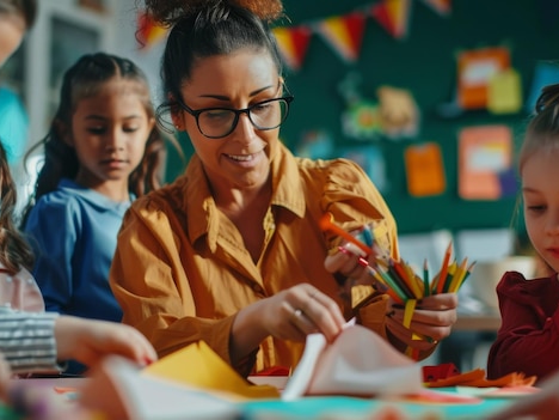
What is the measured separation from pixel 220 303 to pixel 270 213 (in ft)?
0.54

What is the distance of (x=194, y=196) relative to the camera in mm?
1322

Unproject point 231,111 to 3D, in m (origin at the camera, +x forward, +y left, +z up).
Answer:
(1.25, 0.07, 0.15)

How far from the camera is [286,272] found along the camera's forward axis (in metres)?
1.30

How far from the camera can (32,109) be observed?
13.7 feet

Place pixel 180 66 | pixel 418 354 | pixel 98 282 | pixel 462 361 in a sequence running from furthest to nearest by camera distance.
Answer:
pixel 462 361 → pixel 98 282 → pixel 180 66 → pixel 418 354

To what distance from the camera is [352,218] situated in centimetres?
128

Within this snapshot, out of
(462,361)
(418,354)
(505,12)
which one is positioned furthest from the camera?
(505,12)

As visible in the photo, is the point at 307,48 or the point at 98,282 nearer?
the point at 98,282

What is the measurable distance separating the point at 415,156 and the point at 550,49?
2.57 feet

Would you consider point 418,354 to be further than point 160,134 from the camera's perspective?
No

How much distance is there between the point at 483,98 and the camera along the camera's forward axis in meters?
3.93

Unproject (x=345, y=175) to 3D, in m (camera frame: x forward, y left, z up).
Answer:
(1.35, -0.11, 0.06)

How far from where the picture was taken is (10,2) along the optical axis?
2.54 feet

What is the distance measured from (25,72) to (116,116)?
2.52m

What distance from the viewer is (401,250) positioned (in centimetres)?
383

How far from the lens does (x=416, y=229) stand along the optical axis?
4.07 meters

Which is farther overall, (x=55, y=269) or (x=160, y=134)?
(x=160, y=134)

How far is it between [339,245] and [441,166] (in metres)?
2.96

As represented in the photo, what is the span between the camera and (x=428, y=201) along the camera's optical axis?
4.05 metres

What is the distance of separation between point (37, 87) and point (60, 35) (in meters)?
0.32

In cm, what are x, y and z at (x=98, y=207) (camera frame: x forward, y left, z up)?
(179, 38, 1)

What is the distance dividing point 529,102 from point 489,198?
0.48 meters
